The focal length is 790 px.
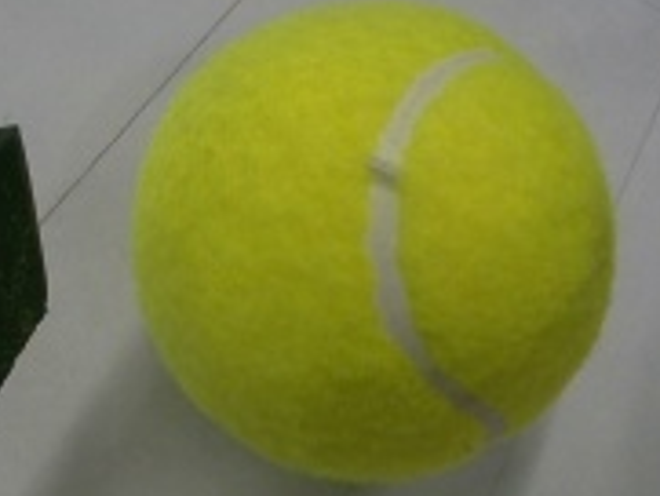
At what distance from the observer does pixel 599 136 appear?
0.18m

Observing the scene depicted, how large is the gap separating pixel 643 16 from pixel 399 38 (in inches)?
5.04

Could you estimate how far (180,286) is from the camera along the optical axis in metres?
0.09

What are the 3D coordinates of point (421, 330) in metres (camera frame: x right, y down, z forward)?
(0.010, 0.009, 0.085)

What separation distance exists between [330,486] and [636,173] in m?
0.10

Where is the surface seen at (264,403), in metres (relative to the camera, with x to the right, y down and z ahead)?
(-0.008, 0.018, 0.092)

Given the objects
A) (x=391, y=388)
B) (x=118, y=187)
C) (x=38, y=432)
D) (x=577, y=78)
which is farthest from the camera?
(x=577, y=78)

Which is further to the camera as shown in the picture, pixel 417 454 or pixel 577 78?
pixel 577 78

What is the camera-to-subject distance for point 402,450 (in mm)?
93

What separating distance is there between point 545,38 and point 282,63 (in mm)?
112

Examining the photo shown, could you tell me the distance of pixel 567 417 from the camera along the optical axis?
0.14 m

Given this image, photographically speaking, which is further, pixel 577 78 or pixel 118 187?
pixel 577 78

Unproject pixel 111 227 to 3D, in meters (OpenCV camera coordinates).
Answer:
(-0.039, -0.004, 0.144)

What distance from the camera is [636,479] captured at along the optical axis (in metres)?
0.14

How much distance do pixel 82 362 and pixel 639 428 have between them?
101 mm

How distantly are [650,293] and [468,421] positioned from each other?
0.280 feet

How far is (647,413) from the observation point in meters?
0.15

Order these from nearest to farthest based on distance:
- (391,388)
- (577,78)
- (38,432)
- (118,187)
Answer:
(391,388) < (38,432) < (118,187) < (577,78)

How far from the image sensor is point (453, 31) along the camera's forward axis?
0.10 m

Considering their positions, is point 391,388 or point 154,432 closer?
point 391,388

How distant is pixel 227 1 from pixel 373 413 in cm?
11.2

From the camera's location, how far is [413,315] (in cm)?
8.5

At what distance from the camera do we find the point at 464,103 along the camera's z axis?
0.09m
